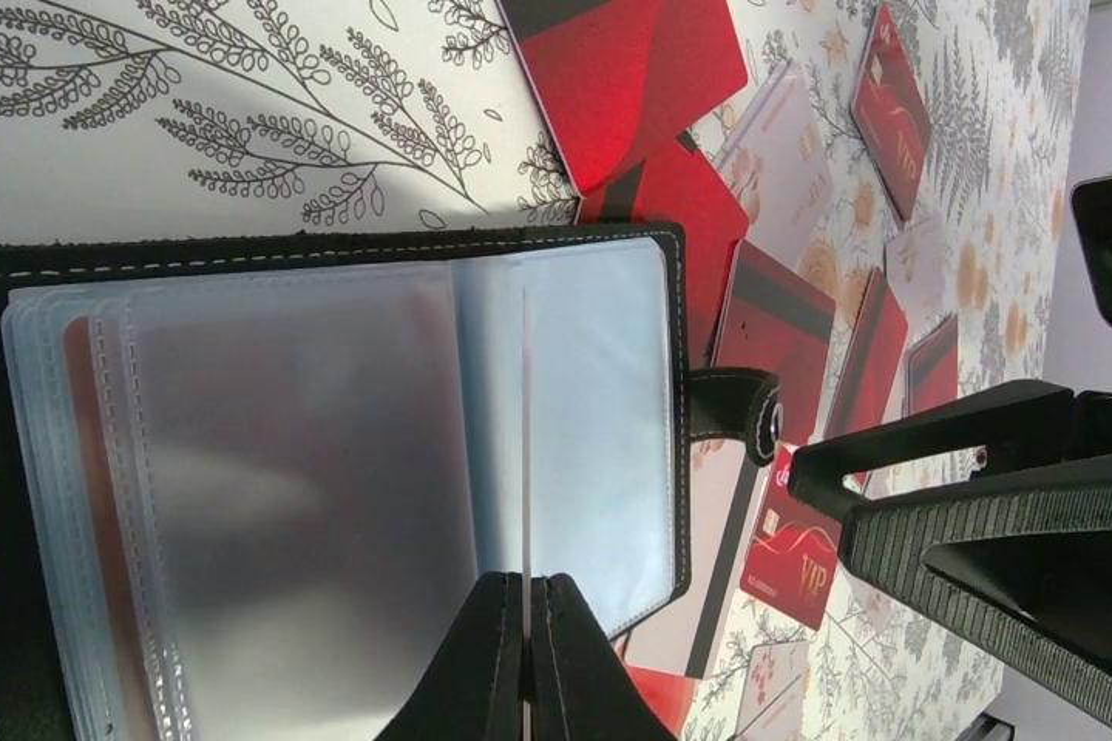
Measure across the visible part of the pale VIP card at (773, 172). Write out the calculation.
Actual span ≈ 6.2 cm
Edges: (755, 98), (797, 268)
Span in pixels = √((797 − 755)² + (268 − 98)²) = 175 px
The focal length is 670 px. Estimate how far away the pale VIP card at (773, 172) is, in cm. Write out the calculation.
Depth = focal length × actual span / span in pixels = 670 × 6.2 / 175 = 23.7 cm
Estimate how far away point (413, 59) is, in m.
0.123
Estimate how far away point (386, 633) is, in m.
0.116
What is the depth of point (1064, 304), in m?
0.634
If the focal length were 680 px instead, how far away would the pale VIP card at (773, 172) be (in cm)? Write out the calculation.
Depth = focal length × actual span / span in pixels = 680 × 6.2 / 175 = 24.1 cm
